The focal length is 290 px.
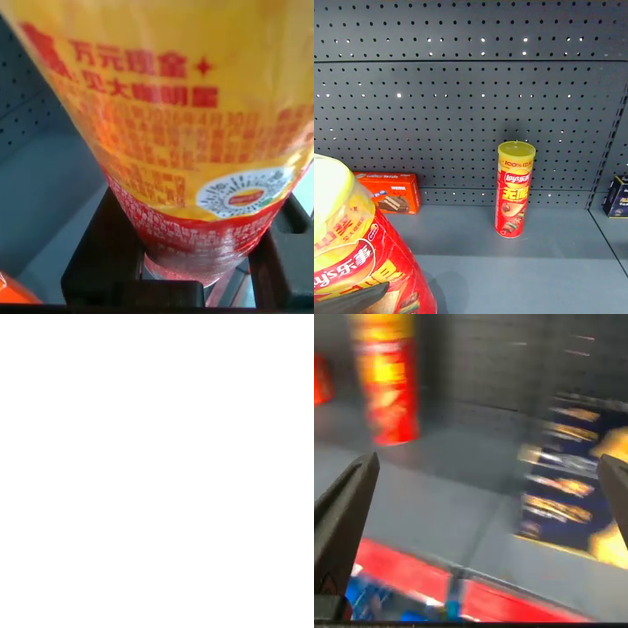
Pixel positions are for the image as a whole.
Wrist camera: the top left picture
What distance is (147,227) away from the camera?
67 mm

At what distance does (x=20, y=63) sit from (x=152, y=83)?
40.2 centimetres

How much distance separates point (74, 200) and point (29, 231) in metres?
0.062

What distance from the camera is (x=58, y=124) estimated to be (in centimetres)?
45.2

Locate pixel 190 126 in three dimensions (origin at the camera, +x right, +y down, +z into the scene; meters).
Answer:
(0.005, -0.004, 0.038)

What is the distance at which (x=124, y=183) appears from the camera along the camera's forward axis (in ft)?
0.183

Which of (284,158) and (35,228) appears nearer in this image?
(284,158)

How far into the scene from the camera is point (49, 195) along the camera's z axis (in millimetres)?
373

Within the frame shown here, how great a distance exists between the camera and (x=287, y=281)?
0.210ft

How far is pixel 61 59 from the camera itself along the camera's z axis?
0.037 m

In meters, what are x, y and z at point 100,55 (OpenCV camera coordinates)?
(-0.007, -0.012, 0.034)

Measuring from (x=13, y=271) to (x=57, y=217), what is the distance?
0.241ft

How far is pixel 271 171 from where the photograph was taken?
46mm

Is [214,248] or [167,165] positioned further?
[214,248]

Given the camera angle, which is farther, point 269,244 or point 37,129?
point 37,129

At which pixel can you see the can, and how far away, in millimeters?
(213, 131), 38 millimeters

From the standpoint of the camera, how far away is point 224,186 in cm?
4.8

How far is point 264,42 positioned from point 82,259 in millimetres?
64
